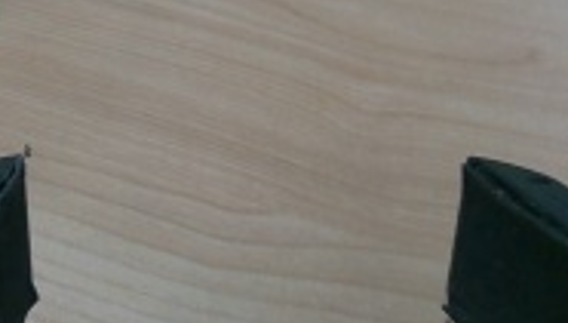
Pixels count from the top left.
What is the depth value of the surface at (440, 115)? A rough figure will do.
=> 22 cm
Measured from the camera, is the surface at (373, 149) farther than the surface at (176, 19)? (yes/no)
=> no
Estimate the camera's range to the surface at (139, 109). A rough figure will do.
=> 21 cm
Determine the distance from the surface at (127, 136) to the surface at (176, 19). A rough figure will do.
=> 6 cm
